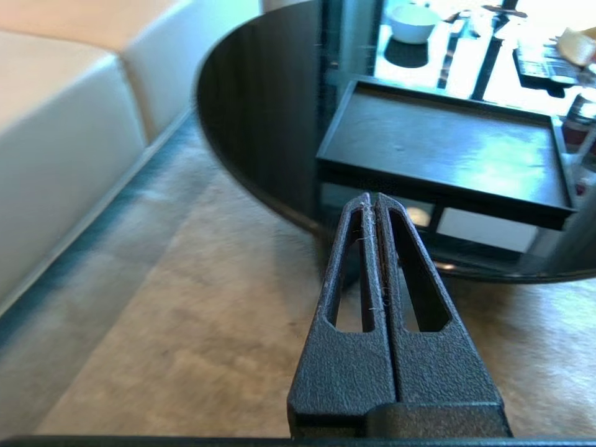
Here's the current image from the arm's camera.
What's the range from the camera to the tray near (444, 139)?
About 634 millimeters
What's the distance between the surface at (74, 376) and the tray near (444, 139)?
About 830 millimeters
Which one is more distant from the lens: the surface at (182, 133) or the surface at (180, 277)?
The surface at (182, 133)
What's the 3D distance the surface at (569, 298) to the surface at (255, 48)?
About 928 millimeters
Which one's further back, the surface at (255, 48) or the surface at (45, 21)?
The surface at (45, 21)
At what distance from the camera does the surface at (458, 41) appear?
About 921 millimeters
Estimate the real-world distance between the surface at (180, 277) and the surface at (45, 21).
About 676 millimeters
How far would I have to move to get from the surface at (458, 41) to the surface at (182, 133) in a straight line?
About 903 millimeters
